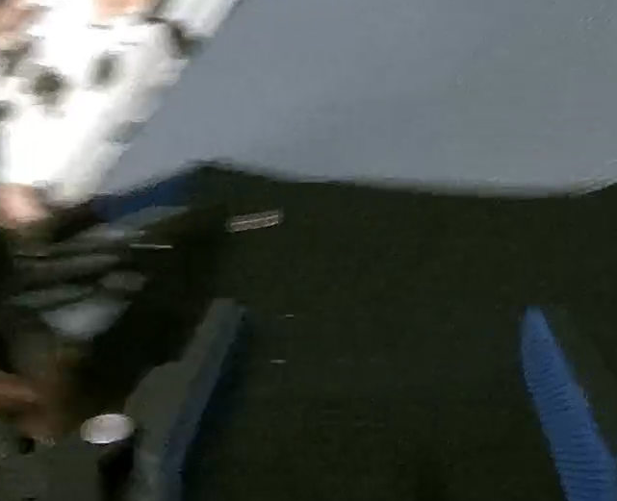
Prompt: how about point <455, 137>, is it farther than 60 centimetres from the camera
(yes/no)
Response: no

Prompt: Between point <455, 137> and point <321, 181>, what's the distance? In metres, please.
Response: 0.080

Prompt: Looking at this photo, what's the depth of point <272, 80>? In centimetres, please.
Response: 46.2

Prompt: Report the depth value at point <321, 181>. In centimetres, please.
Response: 32.4

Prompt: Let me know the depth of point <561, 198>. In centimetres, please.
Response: 21.7

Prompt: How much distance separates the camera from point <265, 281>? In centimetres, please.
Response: 28.7

